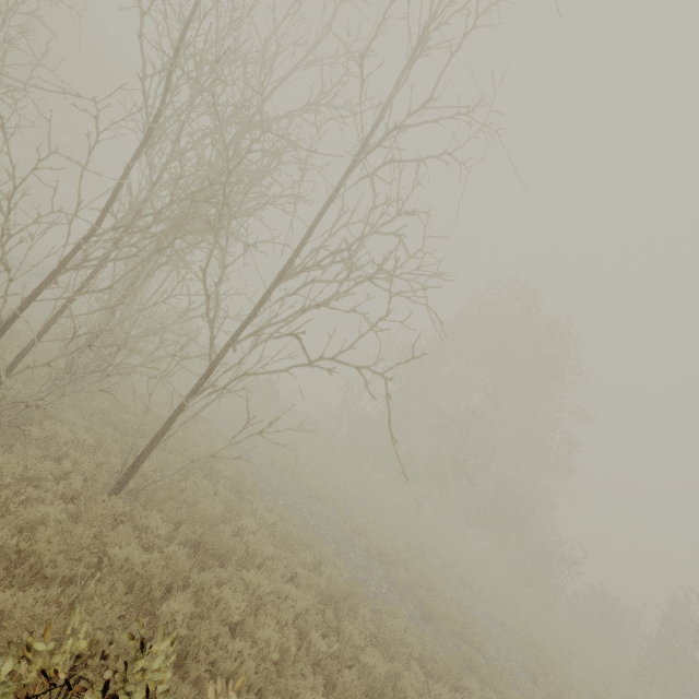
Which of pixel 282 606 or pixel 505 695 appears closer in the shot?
pixel 282 606

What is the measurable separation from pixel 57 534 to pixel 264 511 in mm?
6045

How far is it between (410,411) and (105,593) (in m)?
21.2

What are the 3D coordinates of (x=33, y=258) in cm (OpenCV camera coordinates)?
(-2047, -590, 2262)

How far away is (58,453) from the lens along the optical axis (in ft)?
24.1

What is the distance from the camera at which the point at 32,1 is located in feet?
78.1

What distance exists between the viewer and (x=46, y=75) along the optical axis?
23.5 meters

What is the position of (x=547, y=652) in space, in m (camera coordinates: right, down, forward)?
(8.33, 12.74, 14.69)

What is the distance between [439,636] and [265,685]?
26.6 ft

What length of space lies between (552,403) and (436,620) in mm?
18970

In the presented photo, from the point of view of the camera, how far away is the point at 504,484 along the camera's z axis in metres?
26.1

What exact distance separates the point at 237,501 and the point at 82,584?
5176 mm

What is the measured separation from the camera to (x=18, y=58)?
63.4 ft

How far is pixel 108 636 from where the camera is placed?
4.34 meters

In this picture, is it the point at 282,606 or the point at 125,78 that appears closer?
the point at 282,606

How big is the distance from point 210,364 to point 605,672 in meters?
24.7

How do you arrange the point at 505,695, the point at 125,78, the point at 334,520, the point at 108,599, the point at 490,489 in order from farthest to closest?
the point at 125,78, the point at 490,489, the point at 334,520, the point at 505,695, the point at 108,599

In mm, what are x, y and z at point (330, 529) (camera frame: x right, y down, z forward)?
(-753, 7076, 13766)

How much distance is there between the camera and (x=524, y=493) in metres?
27.2

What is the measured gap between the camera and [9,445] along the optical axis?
693 centimetres

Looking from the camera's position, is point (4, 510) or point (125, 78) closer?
point (4, 510)

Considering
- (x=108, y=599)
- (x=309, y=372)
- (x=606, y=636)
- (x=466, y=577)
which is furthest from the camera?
(x=309, y=372)

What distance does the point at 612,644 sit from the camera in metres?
23.6
